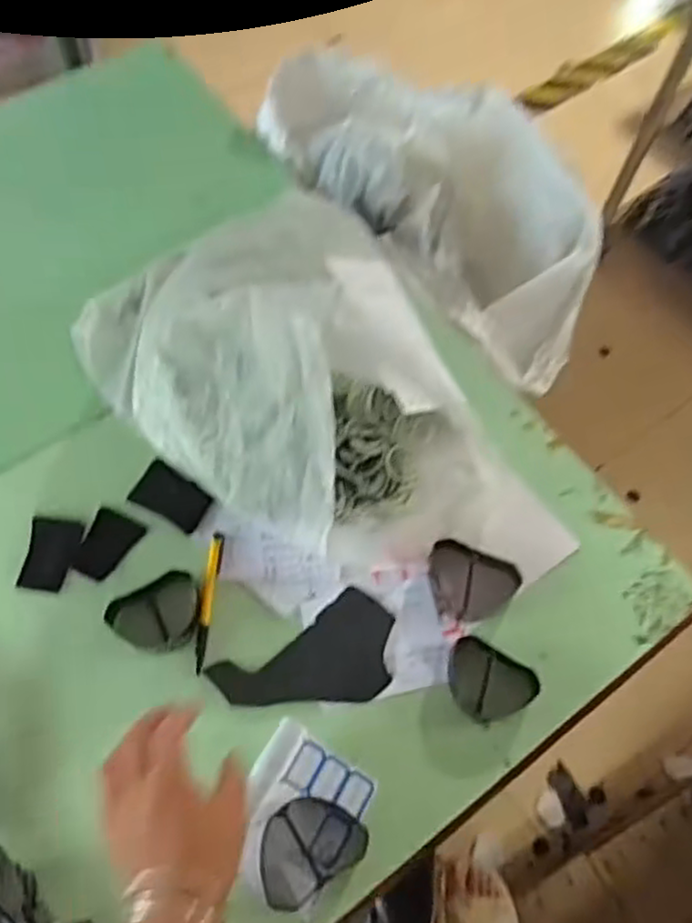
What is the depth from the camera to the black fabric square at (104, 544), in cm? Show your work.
Opposite edges: (126, 515), (91, 579)
Real size across the line of sight ≈ 7.2 cm
Size in pixels = √((126 − 91)² + (579 − 515)²) = 73 px
Focal length ≈ 720 px
Distance = focal length × real size ÷ size in pixels = 720 × 7.2 ÷ 73 = 71.0 cm
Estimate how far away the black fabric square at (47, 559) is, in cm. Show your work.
Opposite edges: (59, 517), (39, 591)
Real size across the line of sight ≈ 7.5 cm
Size in pixels = √((59 − 39)² + (591 − 517)²) = 77 px
Distance = focal length × real size ÷ size in pixels = 720 × 7.5 ÷ 77 = 70.1 cm
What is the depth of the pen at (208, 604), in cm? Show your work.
Opposite edges: (219, 534), (195, 672)
Real size across the line of sight ≈ 13.3 cm
Size in pixels = √((219 − 195)² + (672 − 534)²) = 140 px
Distance = focal length × real size ÷ size in pixels = 720 × 13.3 ÷ 140 = 68.4 cm
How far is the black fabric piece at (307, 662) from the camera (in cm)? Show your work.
Opposite edges: (229, 704), (391, 614)
Real size across the line of sight ≈ 17.0 cm
Size in pixels = √((391 − 229)² + (704 − 614)²) = 185 px
Distance = focal length × real size ÷ size in pixels = 720 × 17.0 ÷ 185 = 66.2 cm
